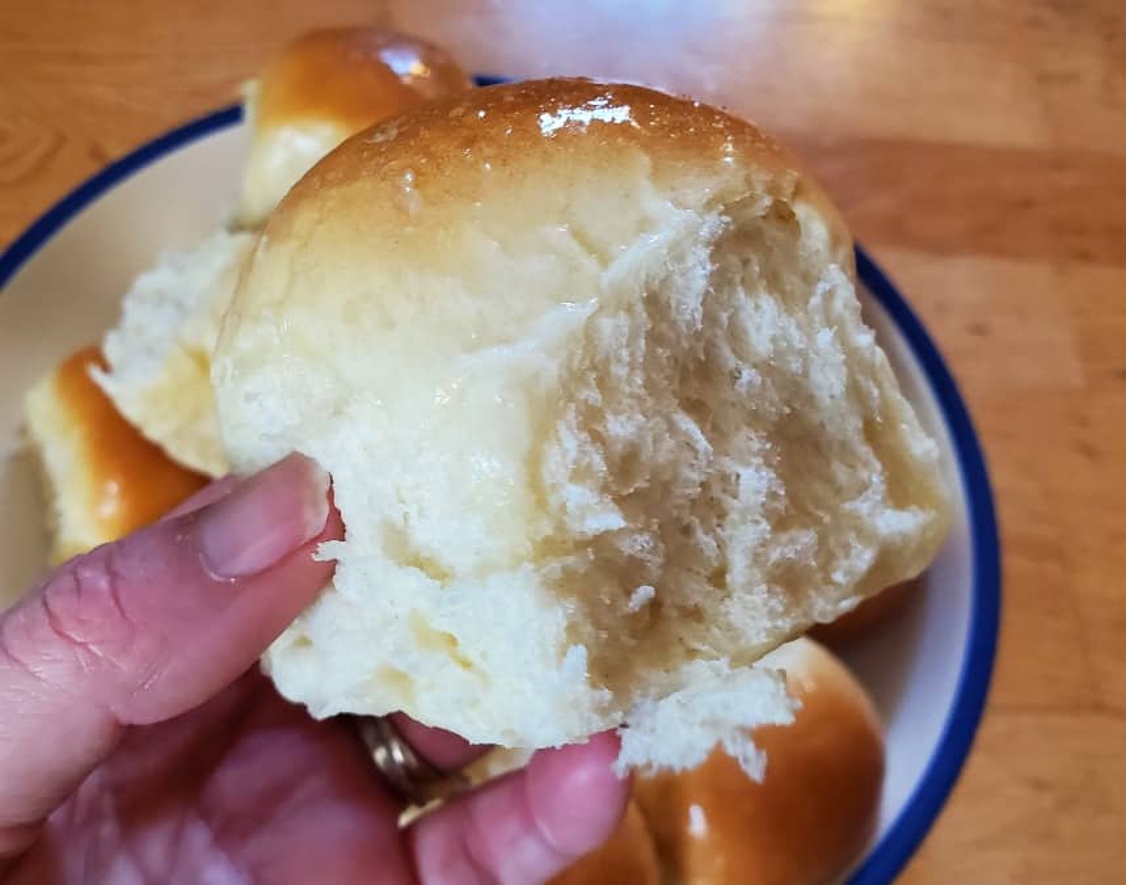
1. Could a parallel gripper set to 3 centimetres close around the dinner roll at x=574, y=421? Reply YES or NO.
NO.
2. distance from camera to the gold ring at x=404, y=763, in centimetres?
Approximately 20.7 centimetres.
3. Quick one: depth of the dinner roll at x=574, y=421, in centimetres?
Approximately 14.2 centimetres.
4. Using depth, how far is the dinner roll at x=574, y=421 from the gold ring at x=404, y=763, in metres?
Approximately 0.083 metres.
